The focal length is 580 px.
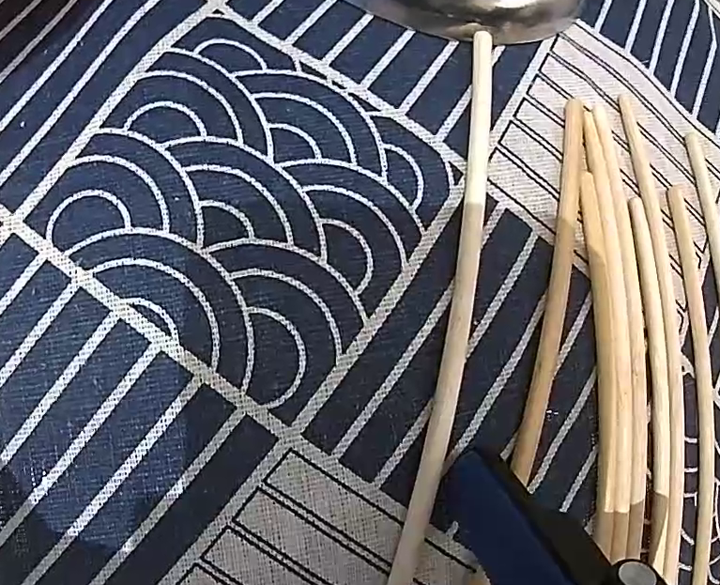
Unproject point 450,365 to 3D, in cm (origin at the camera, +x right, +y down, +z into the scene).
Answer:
(2.0, 1.6, 12.5)

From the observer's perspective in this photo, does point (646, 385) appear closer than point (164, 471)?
No

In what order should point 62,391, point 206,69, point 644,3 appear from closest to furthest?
1. point 62,391
2. point 206,69
3. point 644,3

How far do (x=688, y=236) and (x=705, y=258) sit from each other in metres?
0.011

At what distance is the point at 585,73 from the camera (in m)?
0.154

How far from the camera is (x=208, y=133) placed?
0.123 meters

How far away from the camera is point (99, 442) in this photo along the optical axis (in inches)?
4.12

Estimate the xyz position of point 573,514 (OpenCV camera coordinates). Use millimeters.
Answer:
(55, 52, 128)

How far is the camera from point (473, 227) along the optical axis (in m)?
0.134

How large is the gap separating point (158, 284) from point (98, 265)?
0.014 metres

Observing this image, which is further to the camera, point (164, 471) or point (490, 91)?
point (490, 91)

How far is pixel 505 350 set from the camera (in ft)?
0.426

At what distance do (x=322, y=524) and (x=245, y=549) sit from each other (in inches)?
0.65

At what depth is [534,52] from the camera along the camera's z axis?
0.151 metres

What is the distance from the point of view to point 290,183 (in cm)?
12.5

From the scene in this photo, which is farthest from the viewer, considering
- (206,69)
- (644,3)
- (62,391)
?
(644,3)

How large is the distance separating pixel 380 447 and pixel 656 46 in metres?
0.160

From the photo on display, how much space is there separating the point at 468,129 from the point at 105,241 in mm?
91

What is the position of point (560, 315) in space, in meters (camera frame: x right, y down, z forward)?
(0.048, 0.005, 0.132)

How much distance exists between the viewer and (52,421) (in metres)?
0.103

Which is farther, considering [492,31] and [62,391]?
[492,31]

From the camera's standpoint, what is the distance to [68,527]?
100 mm
